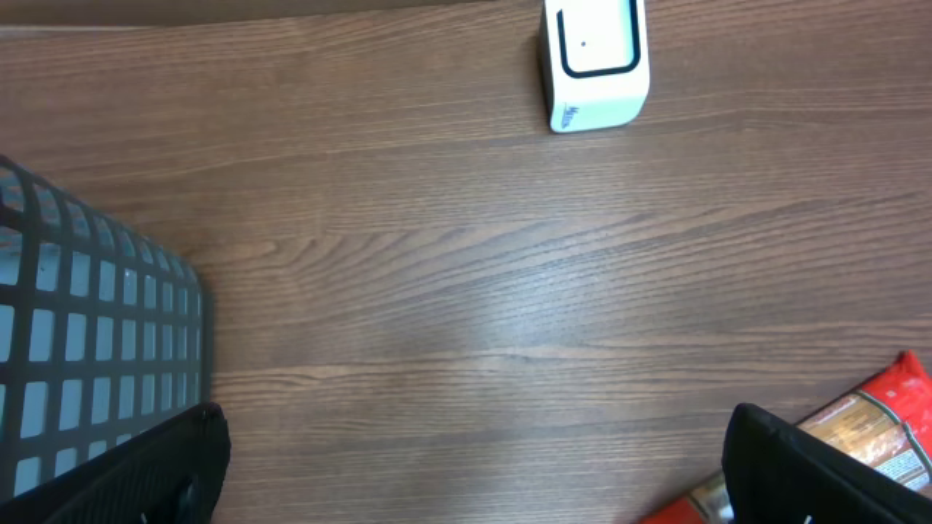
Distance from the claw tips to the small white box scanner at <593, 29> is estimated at 42.7 cm.
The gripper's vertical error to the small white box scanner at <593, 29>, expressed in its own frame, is 7.5 cm up.
